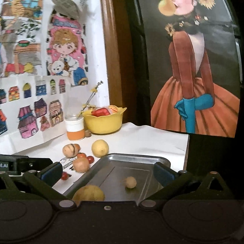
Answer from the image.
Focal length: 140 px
Q1. Any idea how wide the small tan fruit at [131, 182] is? Roughly is fine.
A1. 3 cm

Q2. Guess how far the yellow bowl at [104, 121] is from the lens. Roughly is fine.
A2. 58 cm

